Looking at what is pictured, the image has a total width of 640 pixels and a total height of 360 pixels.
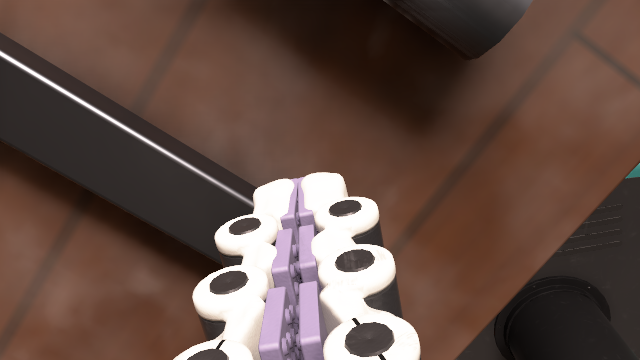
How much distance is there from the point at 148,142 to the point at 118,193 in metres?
0.020

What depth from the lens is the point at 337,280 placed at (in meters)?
0.107

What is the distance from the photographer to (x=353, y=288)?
10.5cm

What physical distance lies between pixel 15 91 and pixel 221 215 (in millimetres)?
70

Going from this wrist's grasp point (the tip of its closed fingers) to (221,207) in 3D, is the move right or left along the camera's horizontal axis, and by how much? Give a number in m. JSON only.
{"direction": "left", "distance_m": 0.028}

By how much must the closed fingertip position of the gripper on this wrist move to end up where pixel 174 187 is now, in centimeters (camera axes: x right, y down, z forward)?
(-4.2, -1.3, 3.3)

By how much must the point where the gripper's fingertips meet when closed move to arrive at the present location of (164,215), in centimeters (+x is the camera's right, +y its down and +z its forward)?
(-4.6, -0.4, 3.7)

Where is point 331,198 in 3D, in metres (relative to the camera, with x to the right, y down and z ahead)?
(0.003, 0.005, 0.143)

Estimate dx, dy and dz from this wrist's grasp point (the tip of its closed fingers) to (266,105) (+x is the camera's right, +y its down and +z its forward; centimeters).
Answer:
(-1.3, -4.0, 3.8)

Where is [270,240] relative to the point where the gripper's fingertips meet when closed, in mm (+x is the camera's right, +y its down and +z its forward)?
(-7, -2, -18)

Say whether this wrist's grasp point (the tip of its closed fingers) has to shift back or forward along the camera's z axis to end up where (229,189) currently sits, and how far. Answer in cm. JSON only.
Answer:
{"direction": "forward", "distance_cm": 3.4}

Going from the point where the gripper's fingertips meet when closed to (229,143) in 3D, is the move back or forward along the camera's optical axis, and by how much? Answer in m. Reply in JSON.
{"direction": "forward", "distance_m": 0.042}

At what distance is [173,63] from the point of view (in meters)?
0.181

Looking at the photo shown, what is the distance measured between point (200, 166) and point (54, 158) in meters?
0.044

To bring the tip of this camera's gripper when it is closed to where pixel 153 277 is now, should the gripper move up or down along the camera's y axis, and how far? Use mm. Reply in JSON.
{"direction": "down", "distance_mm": 20}

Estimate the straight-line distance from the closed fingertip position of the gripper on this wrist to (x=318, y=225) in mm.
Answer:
19

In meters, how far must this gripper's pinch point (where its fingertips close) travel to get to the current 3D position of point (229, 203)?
0.044

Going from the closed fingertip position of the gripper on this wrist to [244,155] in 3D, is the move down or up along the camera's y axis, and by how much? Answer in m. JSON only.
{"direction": "up", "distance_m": 0.024}

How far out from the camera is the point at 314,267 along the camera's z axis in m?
0.116

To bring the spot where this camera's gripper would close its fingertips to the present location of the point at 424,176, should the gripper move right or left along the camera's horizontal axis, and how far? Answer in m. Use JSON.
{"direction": "right", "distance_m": 0.039}
